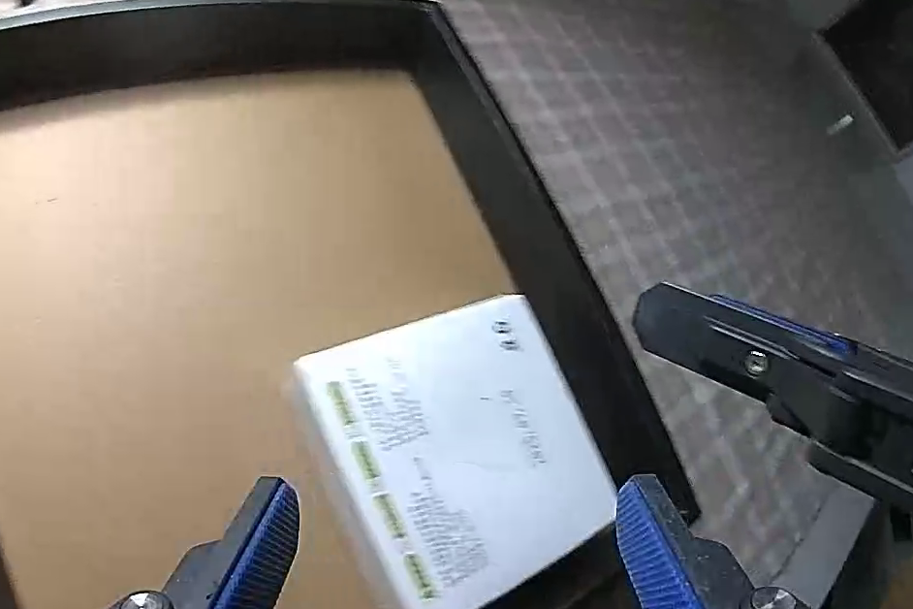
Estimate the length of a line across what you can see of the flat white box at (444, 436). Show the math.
Real size ~ 12.7 cm
Opposite edges: (394, 328), (515, 587)
Apparent size = sqrt((515 - 394)**2 + (587 - 328)**2) = 286 px
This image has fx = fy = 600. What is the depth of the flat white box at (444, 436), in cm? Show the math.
Distance from the camera = focal length * real size / apparent size = 600 * 12.7 / 286 = 26.6 cm
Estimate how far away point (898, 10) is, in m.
0.91
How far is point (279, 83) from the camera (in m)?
0.32
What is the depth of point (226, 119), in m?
0.30
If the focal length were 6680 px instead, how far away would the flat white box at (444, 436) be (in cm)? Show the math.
Distance from the camera = focal length * real size / apparent size = 6680 * 12.7 / 286 = 296.6 cm
